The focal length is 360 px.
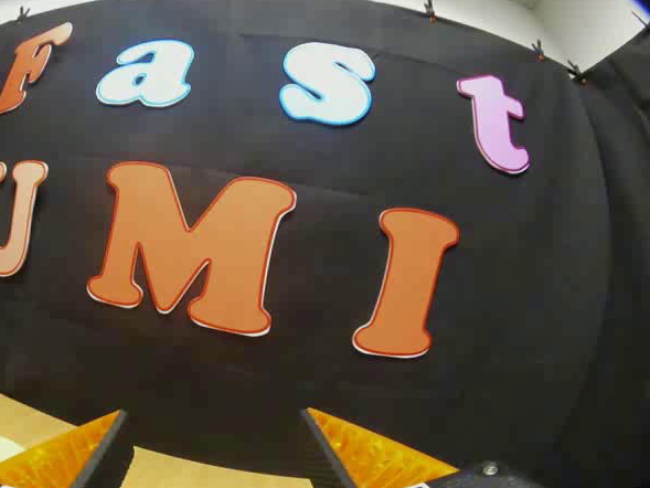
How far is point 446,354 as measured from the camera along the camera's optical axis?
0.60m

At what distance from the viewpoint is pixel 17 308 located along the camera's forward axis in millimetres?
525

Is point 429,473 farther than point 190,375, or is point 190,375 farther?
point 190,375

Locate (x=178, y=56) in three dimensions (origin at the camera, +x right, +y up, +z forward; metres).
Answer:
(-0.253, 0.441, 0.605)

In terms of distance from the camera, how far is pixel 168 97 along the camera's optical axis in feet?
1.95

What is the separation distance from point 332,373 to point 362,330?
0.09 metres

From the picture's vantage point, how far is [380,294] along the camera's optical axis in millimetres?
587

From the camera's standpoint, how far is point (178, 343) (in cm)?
54.8

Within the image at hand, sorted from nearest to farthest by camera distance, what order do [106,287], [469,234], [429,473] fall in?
[429,473], [106,287], [469,234]

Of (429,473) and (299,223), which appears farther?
(299,223)

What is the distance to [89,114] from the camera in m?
0.58

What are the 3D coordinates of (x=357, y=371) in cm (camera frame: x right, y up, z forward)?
(6.5, -23.4, 57.6)

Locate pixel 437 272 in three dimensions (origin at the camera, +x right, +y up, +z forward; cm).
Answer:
(19.6, -4.7, 60.3)

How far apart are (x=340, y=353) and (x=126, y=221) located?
0.44m

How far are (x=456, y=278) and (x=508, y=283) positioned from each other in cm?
11.9

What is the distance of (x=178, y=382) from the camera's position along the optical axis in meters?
0.55

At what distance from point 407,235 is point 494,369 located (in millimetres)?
335

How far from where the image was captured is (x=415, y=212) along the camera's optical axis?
1.978 feet

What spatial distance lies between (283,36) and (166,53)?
0.24m

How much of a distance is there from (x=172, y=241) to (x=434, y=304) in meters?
0.46

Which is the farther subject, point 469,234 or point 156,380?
point 469,234

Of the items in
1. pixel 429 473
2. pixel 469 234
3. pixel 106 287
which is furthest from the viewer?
pixel 469 234

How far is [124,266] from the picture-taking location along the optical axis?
1.793ft
